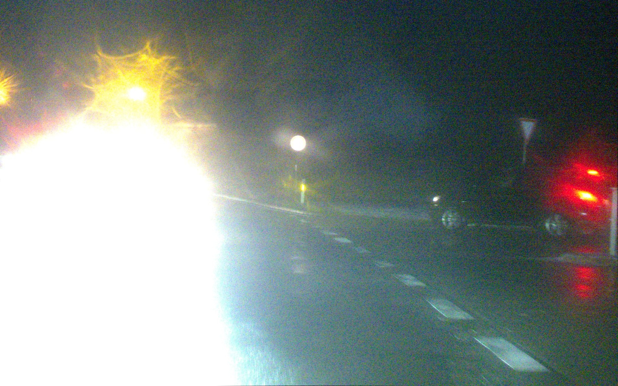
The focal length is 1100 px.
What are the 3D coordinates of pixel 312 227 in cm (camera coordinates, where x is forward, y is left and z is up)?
(4495, -21, -158)

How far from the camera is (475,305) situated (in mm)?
12597

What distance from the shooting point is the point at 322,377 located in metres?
8.23

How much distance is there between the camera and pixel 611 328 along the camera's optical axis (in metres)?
10.9

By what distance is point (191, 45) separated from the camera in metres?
57.1

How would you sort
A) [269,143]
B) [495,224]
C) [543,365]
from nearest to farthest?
1. [543,365]
2. [495,224]
3. [269,143]

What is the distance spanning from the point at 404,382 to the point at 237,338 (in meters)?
2.49

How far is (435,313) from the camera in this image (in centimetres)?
1200

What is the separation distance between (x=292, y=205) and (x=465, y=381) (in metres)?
37.0

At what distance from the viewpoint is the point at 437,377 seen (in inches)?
331

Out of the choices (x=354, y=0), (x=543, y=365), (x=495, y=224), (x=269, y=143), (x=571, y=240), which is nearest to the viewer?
(x=543, y=365)

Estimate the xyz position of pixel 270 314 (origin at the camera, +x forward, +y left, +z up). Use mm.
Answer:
(11749, 389, -1329)

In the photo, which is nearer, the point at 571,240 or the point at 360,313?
the point at 360,313

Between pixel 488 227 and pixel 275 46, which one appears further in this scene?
pixel 275 46

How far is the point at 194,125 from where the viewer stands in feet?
233

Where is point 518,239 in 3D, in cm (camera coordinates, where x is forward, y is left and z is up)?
(3101, -595, -140)

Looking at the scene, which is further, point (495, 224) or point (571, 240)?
point (571, 240)

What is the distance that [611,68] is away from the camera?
36.2 meters

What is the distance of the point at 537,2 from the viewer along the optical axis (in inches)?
1584

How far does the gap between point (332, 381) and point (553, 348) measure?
8.43 feet

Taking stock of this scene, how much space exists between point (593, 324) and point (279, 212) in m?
34.1

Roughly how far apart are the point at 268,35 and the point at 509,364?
1871 inches

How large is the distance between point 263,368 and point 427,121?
223ft
